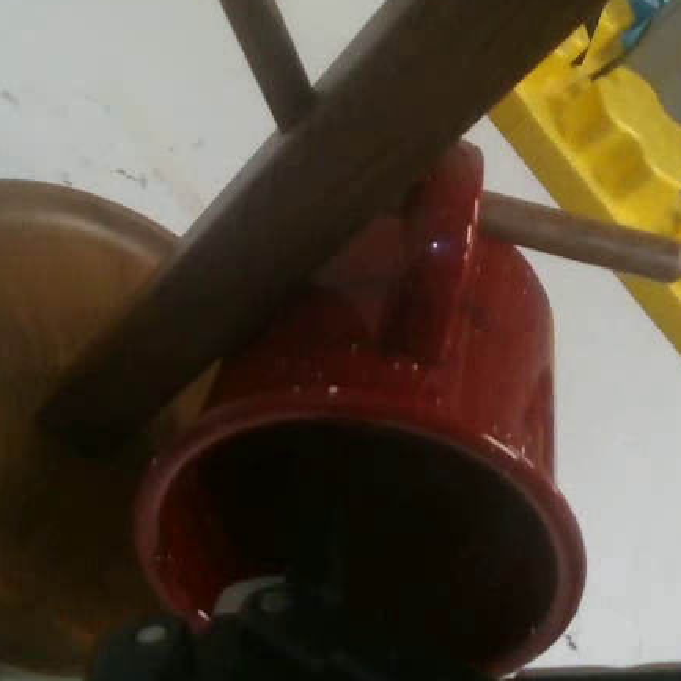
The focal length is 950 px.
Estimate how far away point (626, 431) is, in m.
0.468
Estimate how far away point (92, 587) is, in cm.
24.1
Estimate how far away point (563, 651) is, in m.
0.365
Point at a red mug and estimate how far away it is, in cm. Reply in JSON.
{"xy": [434, 337], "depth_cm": 18.3}
